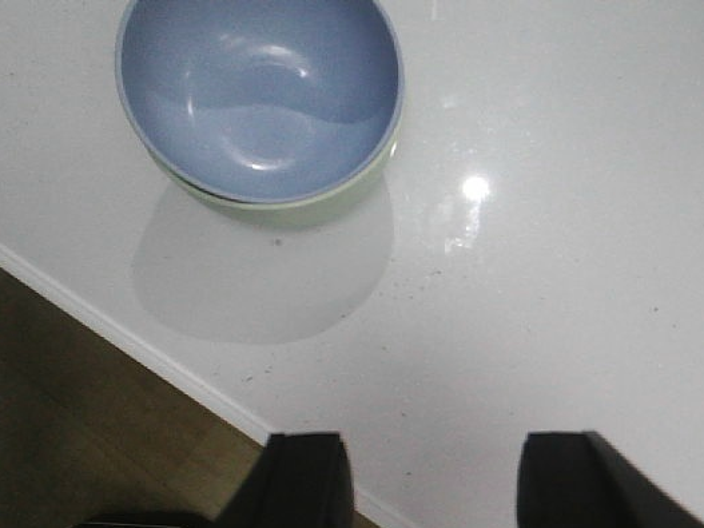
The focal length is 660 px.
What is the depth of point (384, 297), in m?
0.355
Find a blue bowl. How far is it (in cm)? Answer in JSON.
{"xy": [267, 100], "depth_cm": 38.2}
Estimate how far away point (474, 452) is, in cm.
32.5
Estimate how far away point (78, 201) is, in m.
0.371
